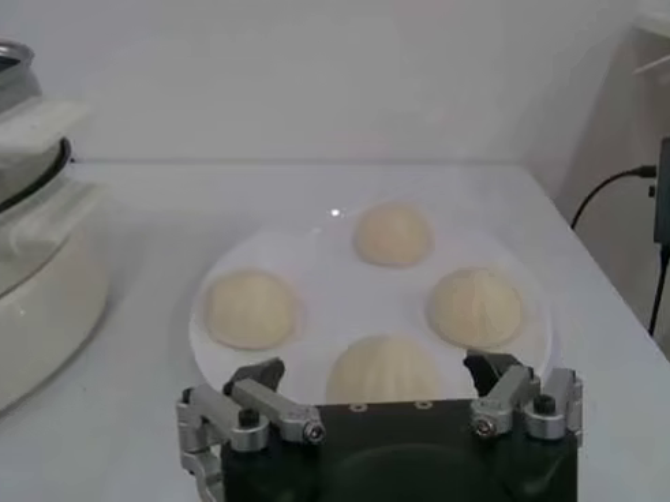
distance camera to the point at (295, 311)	41.9 cm.
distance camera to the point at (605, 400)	33.5 cm.
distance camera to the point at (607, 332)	39.8 cm.
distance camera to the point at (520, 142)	69.0 cm.
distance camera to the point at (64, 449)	31.3 cm.
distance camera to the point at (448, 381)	34.7 cm.
